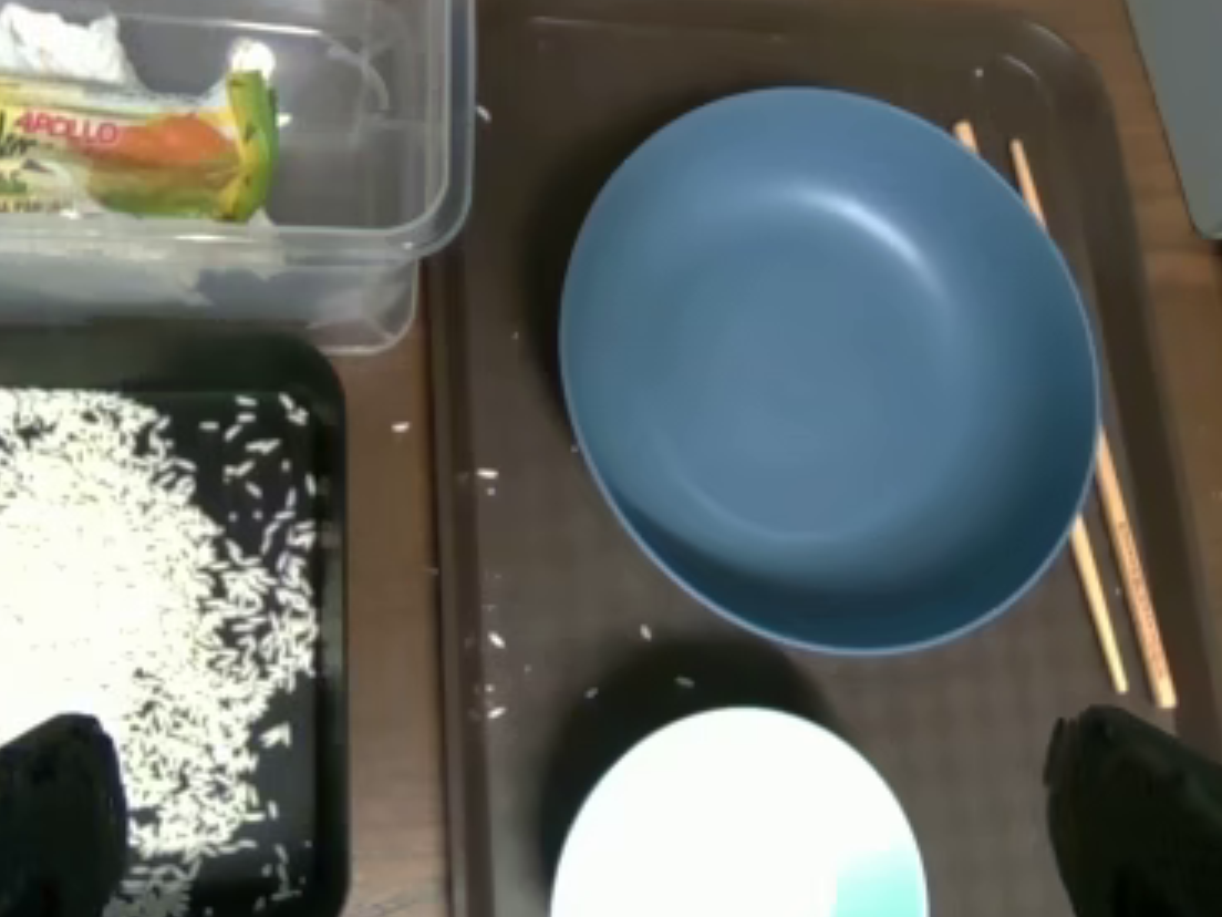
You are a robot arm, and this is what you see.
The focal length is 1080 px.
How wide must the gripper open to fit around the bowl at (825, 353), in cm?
19.7 cm

